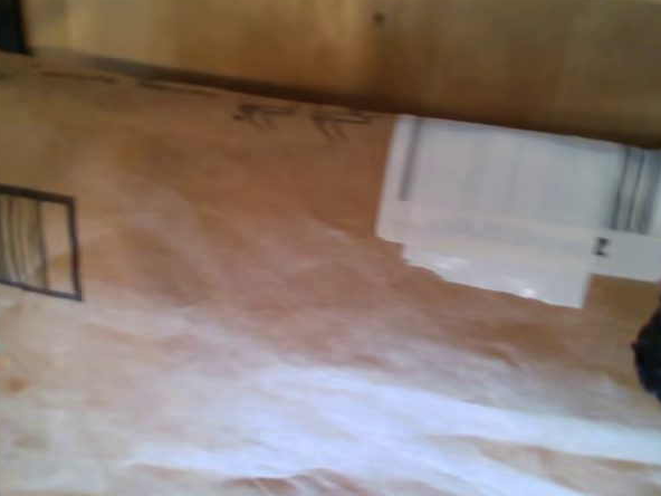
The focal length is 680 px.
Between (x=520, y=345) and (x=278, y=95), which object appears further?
(x=278, y=95)

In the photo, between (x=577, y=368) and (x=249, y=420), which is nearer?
(x=577, y=368)

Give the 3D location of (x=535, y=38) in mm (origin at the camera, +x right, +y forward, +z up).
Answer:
(72, 243, 74)

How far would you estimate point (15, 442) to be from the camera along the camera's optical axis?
303 millimetres

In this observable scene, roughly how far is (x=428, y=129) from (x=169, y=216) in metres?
0.08

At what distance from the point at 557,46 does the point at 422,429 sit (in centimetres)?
14.0

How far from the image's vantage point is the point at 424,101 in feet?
0.87

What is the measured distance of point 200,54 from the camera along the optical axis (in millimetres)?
291

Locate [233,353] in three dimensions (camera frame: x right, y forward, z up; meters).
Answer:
(-0.031, 0.215, -0.033)

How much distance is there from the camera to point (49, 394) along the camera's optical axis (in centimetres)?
26.9

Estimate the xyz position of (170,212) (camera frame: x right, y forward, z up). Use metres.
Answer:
(-0.047, 0.200, 0.010)

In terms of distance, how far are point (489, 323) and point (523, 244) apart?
0.02 m

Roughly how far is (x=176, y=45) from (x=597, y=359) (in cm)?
21.2

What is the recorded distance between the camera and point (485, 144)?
0.574 feet

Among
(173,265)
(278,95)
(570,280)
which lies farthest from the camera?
(278,95)

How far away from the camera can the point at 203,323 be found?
0.21 m

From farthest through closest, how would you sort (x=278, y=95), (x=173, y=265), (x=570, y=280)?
(x=278, y=95) > (x=173, y=265) > (x=570, y=280)

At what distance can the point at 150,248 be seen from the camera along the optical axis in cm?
20.6

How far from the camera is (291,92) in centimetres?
28.3

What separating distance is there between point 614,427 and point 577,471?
0.03 m

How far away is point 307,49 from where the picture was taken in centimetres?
27.4

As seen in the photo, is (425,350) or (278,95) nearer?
(425,350)

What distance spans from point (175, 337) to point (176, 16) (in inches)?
5.67
